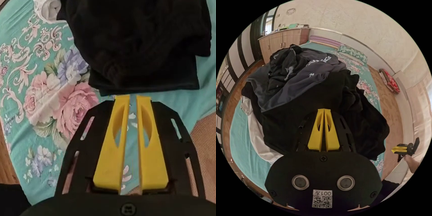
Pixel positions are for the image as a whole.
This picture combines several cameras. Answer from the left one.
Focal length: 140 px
Operator: What's the depth to the spot at pixel x=34, y=27 in mm? Format: JSON
Robot: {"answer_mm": 611}
Operator: Distance of the spot at pixel x=25, y=33 from camera < 260 mm? Format: JSON
Robot: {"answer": false}
Operator: Please tell me the depth of the spot at pixel x=106, y=93 as seen from the camera. Report lengths in mm. Format: JSON
Robot: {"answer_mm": 399}
Operator: Give the depth of the spot at pixel x=133, y=156 relative to the camera. Report lengths in mm. Format: JSON
Robot: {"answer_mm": 356}
